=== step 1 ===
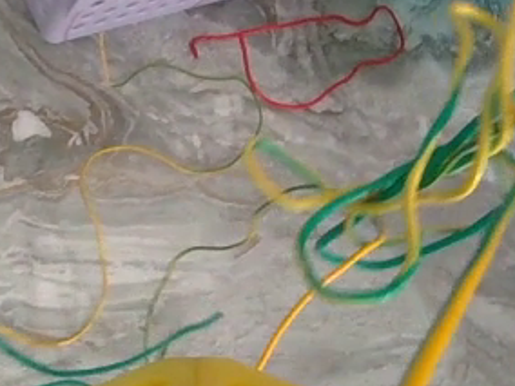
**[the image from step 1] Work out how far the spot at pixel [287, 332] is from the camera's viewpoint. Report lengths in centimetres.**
44

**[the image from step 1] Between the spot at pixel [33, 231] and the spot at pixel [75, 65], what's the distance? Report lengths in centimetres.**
10

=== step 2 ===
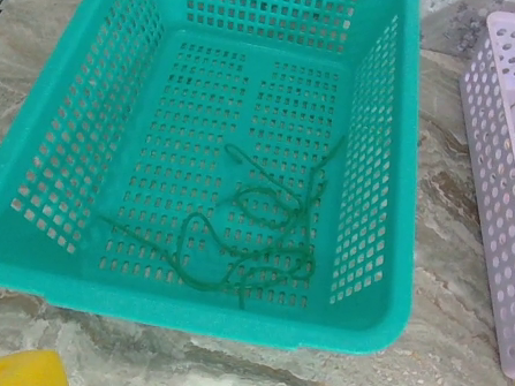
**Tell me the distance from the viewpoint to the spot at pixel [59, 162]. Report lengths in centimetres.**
33

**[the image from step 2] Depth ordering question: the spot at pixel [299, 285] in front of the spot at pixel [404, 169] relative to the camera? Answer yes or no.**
No

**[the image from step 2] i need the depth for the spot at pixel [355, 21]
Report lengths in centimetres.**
45

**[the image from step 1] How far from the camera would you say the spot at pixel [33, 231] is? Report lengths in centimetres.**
37

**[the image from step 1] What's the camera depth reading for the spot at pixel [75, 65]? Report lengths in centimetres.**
41

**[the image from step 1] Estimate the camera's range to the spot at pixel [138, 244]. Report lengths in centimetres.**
40

